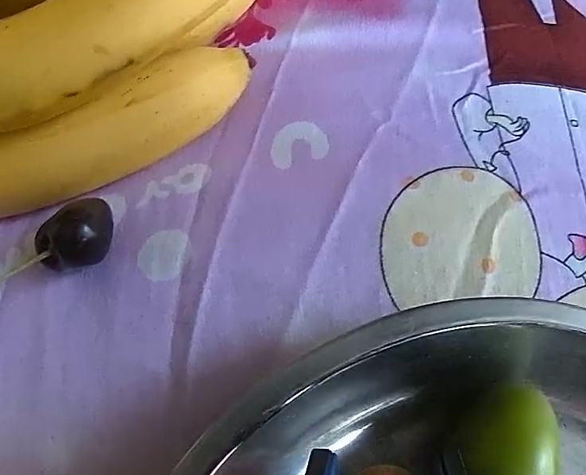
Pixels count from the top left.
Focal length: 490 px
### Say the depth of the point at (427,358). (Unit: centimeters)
Around 12.4 centimeters.

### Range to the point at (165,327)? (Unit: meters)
About 0.145 meters.

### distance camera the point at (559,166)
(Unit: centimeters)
Estimated at 17.4 centimeters.

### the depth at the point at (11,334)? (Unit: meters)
About 0.145 meters from the camera.

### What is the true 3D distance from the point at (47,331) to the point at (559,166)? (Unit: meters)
Close to 0.199 meters.

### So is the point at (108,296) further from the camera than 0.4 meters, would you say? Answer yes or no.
No.

